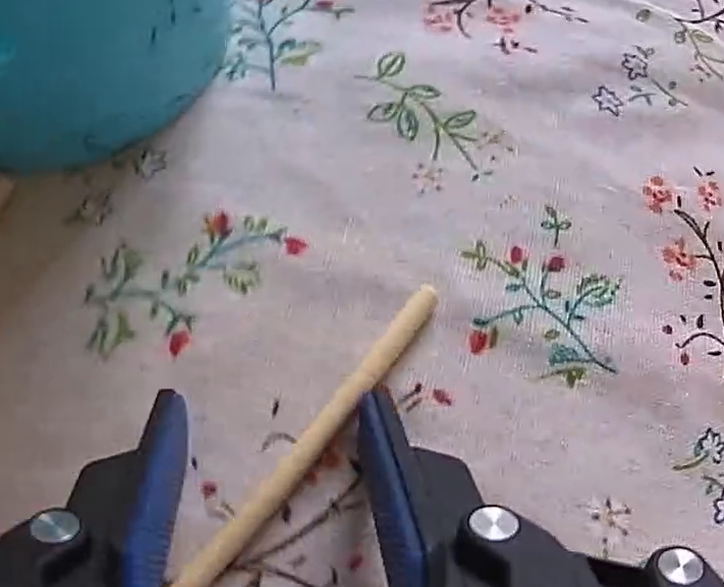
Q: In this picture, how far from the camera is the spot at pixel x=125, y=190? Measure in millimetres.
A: 154 millimetres
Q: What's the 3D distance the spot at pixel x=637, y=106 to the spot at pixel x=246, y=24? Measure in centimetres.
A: 12.3 centimetres
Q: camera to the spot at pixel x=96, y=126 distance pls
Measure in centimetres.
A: 14.3 centimetres
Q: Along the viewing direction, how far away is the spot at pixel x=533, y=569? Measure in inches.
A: 2.9 inches
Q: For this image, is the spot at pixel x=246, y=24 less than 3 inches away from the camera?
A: no
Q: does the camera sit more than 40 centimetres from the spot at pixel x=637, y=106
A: no
